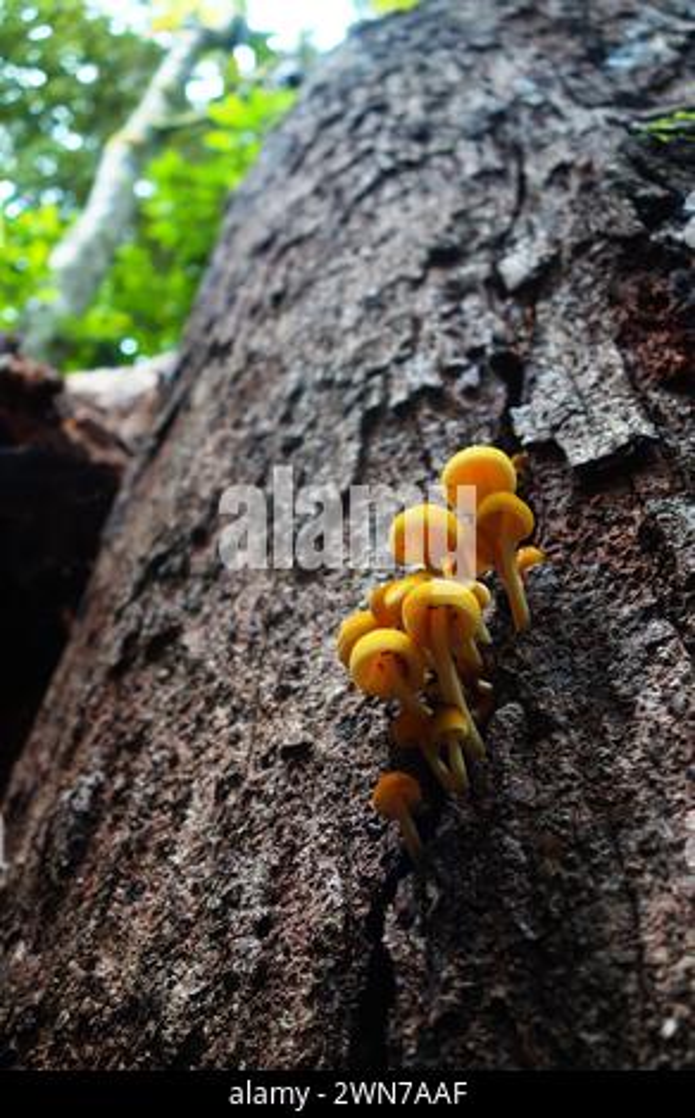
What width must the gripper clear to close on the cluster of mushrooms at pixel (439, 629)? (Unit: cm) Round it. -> roughly 3 centimetres
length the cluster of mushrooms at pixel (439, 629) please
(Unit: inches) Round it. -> Estimated 3 inches.
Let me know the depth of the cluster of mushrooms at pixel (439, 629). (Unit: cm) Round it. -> Approximately 21 centimetres.
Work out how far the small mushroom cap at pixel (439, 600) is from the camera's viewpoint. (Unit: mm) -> That's 204 millimetres.
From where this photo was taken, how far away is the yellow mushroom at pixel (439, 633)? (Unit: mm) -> 211 millimetres from the camera.
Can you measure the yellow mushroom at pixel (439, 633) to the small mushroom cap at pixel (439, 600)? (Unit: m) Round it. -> That's roughly 0.01 metres.
